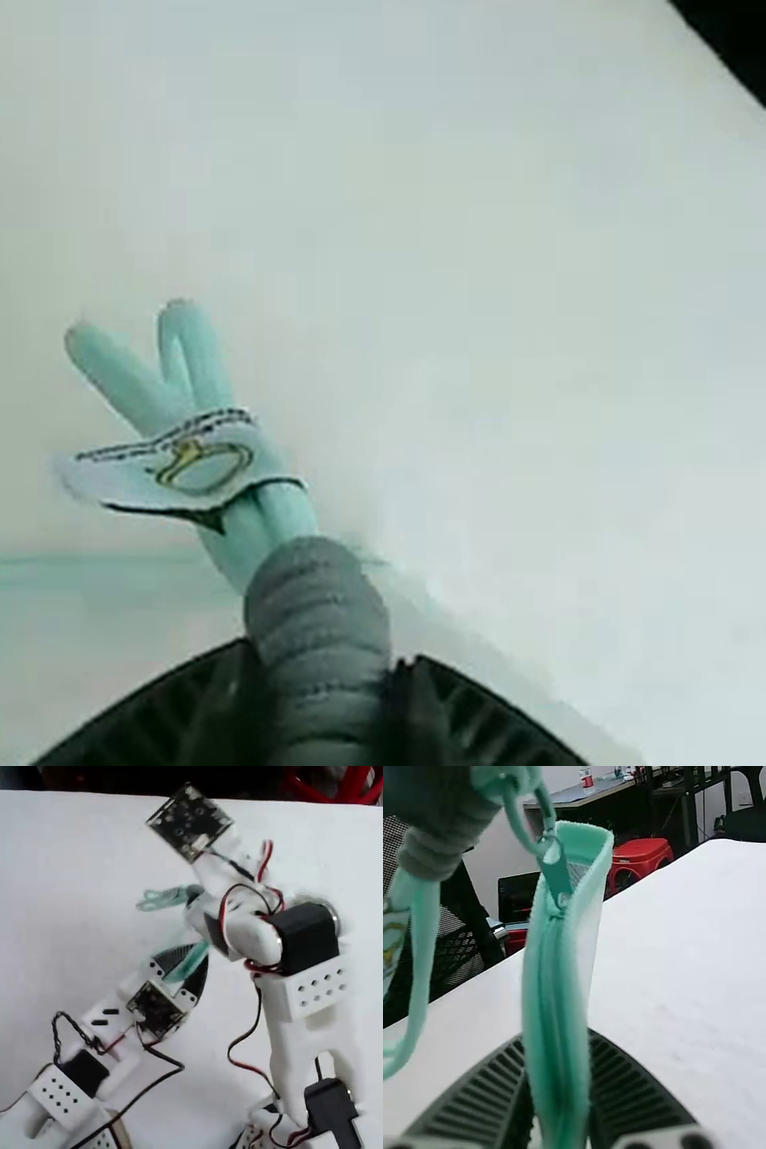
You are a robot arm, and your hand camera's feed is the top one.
Tell me: the surface at (225, 158) or the surface at (376, 665), which is nearer the camera? Answer in a sentence. Answer: The nearer to the camera, of the surface at (225, 158) and the surface at (376, 665), is the surface at (376, 665).
depth of the surface at (554, 95)
Answer in a sentence. Answer: The surface at (554, 95) is at a depth of 39.3 cm.
How far back from the lens is the surface at (715, 238)? Answer in a sentence. Answer: The surface at (715, 238) sits 39.1 cm from the camera.
Camera-to-surface at (537, 225) range? Answer in a sentence. Answer: The estimated depth of the surface at (537, 225) from the camera is 37.9 cm.
i need the depth for the surface at (4, 4)
Answer in a sentence. Answer: The surface at (4, 4) lies at roughly 36.5 cm from the camera.
